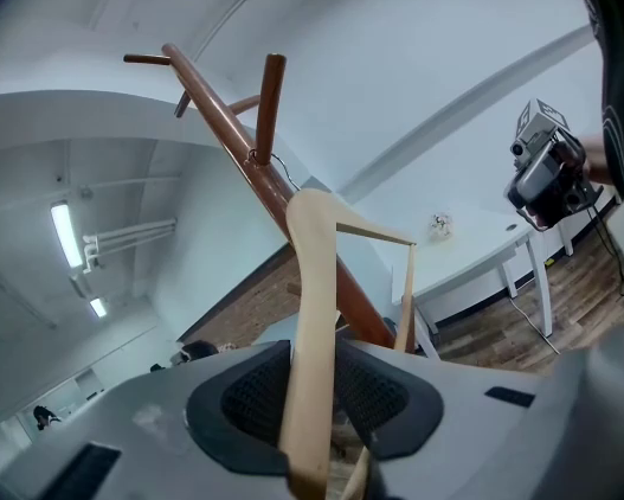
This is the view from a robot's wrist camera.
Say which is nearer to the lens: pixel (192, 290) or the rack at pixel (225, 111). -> The nearer one is the rack at pixel (225, 111).
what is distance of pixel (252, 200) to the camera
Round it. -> The depth is 160 cm.
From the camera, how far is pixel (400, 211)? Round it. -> Somewhere near 118 cm.
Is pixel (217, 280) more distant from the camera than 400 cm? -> No.
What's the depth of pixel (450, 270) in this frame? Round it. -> The depth is 73 cm.
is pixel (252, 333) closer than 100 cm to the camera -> No.
